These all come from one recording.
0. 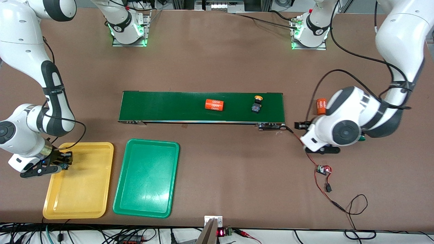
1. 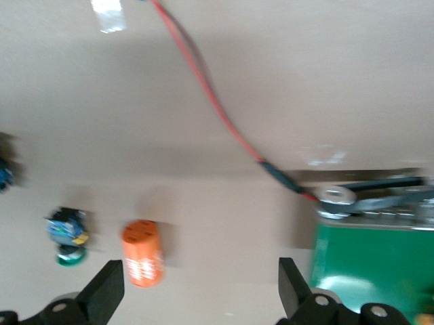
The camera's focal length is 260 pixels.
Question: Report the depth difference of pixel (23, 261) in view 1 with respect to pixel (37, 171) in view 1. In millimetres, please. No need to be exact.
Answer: Roughly 90 millimetres farther from the camera.

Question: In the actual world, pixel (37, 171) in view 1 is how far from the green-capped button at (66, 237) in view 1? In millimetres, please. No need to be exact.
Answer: That's roughly 94 millimetres.

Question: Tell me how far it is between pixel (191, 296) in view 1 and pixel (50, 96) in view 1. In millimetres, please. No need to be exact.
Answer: The distance is about 341 millimetres.

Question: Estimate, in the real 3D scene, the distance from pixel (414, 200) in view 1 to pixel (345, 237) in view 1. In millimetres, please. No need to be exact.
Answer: It's about 68 millimetres.

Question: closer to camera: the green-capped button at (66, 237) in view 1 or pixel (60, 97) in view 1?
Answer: Pixel (60, 97) in view 1 is closest.

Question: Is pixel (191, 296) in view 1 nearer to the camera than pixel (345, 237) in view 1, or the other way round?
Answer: Pixel (345, 237) in view 1 is closer.

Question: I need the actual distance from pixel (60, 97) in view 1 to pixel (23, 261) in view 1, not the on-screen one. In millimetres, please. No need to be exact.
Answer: It comes to 306 millimetres.

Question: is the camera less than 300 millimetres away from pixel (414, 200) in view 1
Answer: yep

